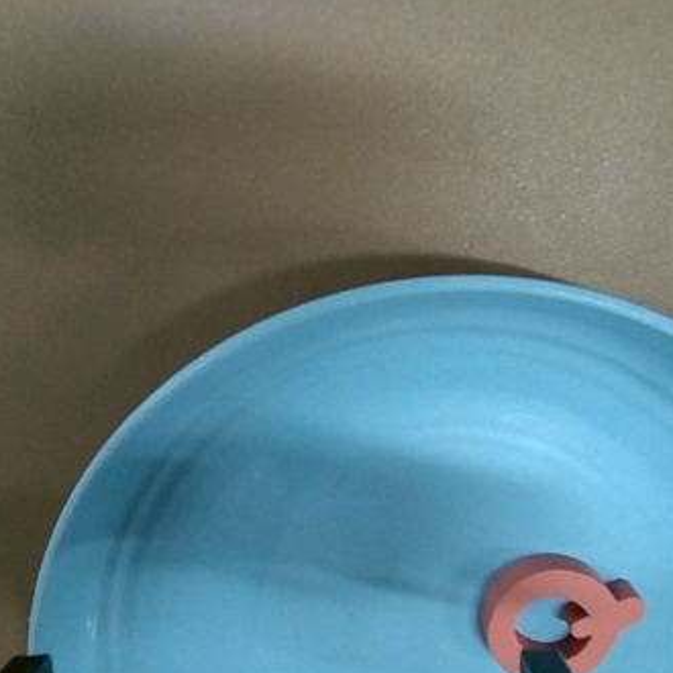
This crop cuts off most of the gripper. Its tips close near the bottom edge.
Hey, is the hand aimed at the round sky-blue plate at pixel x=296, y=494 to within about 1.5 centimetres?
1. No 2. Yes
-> 1
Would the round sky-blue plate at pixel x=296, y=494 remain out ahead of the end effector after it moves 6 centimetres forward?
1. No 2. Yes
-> 1
